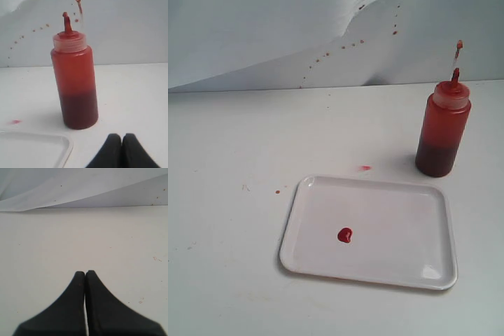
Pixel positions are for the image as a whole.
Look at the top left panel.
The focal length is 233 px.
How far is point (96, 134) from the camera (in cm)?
44.0
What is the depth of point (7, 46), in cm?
70.8
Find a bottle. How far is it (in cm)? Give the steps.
Location: (74, 78)
Edge pixels: (65, 11), (82, 128)
Size in the image = √((82 − 65)² + (128 − 11)²) = 118 px
Real size ≈ 21.1 cm
Distance from the camera = focal length × real size / size in the image = 233 × 21.1 / 118 = 41.7 cm
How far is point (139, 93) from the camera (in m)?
0.571
